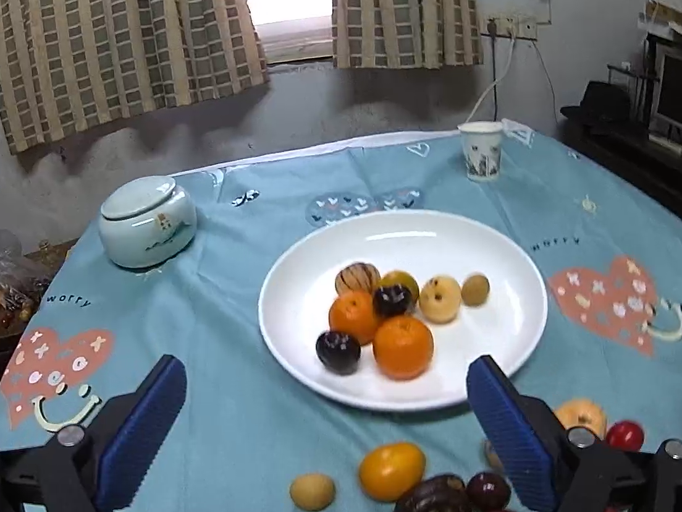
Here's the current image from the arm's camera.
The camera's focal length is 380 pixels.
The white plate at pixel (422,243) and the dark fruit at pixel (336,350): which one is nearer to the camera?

The dark fruit is closer to the camera.

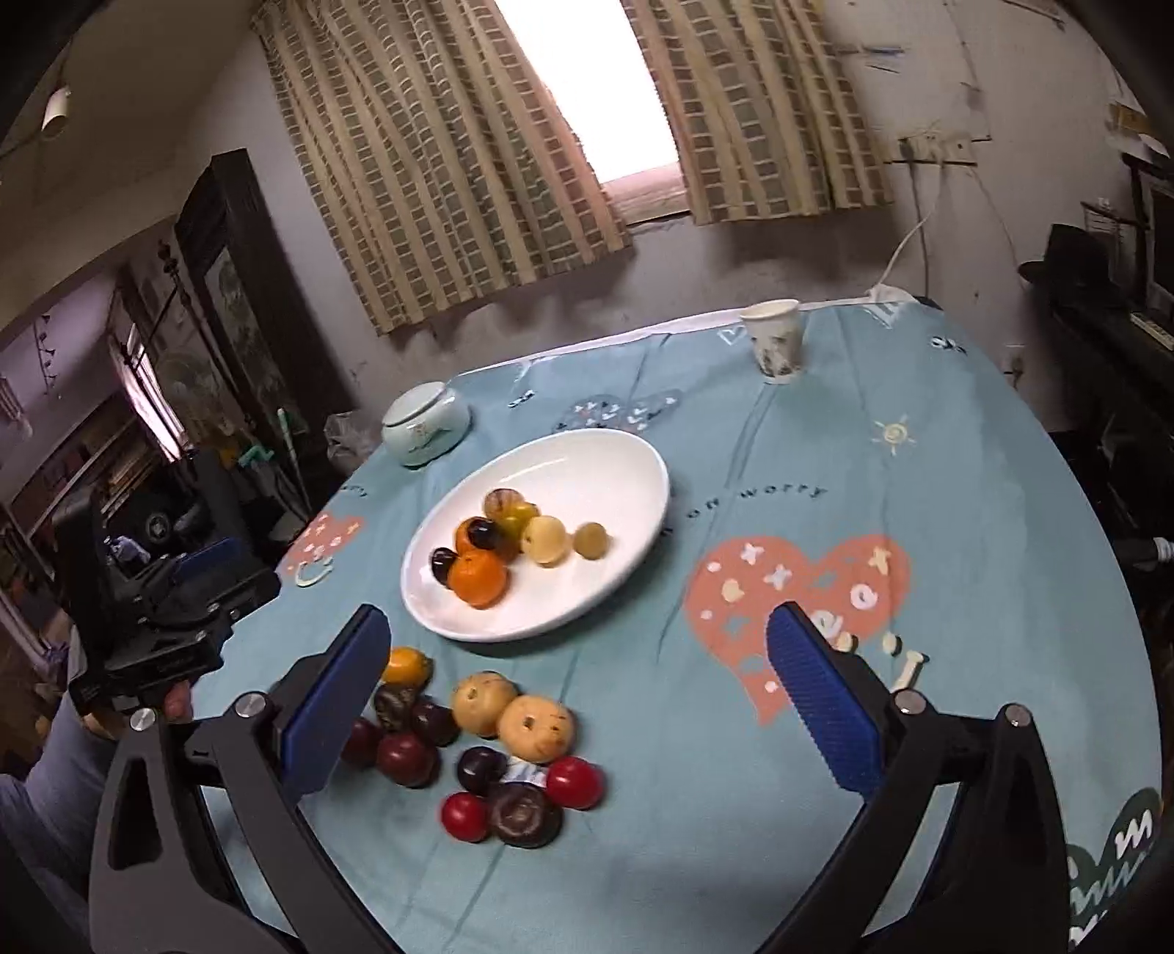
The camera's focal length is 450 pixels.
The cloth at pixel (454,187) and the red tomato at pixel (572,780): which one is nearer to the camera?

The red tomato is closer to the camera.

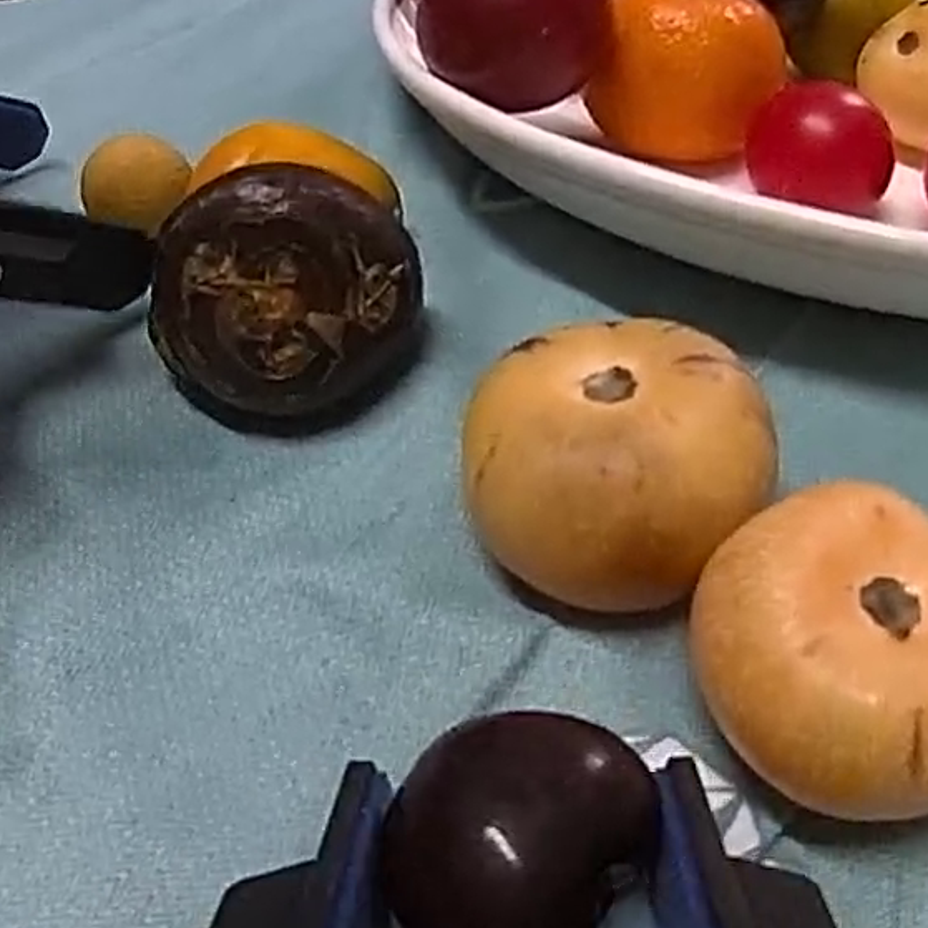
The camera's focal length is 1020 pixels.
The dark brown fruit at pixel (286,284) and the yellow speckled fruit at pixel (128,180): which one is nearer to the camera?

The dark brown fruit is closer to the camera.

